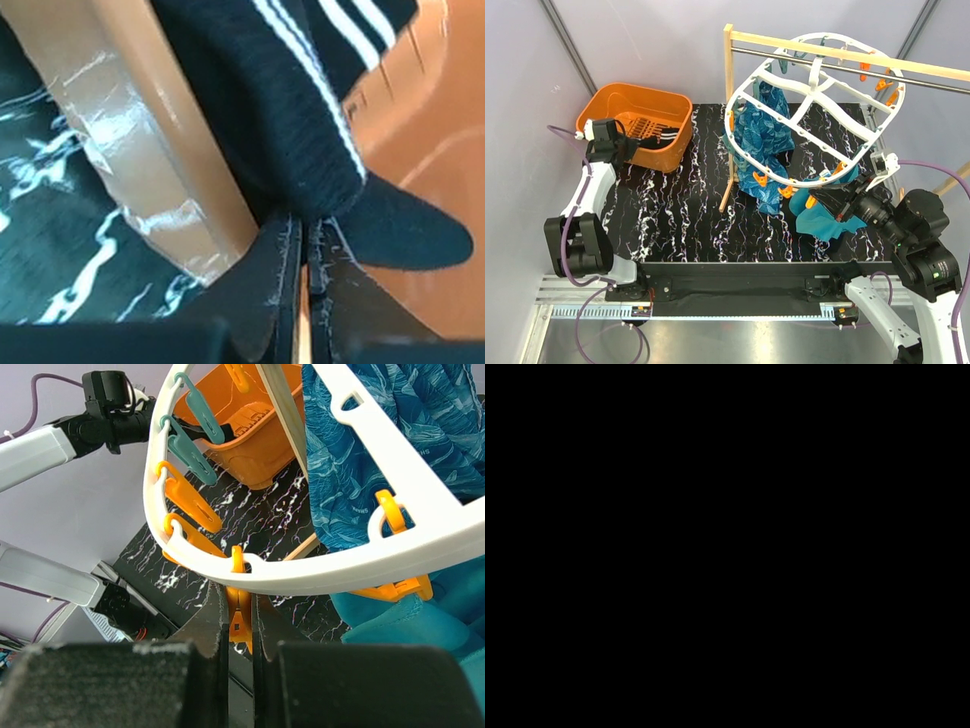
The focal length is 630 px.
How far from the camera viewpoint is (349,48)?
1.092 feet

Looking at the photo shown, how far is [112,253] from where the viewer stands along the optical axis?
307 millimetres

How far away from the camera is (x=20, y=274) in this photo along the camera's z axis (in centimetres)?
28.4

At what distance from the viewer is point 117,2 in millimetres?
126

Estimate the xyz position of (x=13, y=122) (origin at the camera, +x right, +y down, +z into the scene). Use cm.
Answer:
(-9.4, -2.5, 27.0)

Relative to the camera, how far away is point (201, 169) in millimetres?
146

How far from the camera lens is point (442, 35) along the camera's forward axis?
37.9 cm

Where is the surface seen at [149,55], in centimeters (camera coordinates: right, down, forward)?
(-1.9, -2.6, 13.3)

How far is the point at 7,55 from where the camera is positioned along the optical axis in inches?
10.38

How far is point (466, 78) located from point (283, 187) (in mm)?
258

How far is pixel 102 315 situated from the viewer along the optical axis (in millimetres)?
310

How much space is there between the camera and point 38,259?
0.941 ft

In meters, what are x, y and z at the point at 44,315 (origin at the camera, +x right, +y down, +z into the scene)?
(-0.087, 0.059, 0.295)
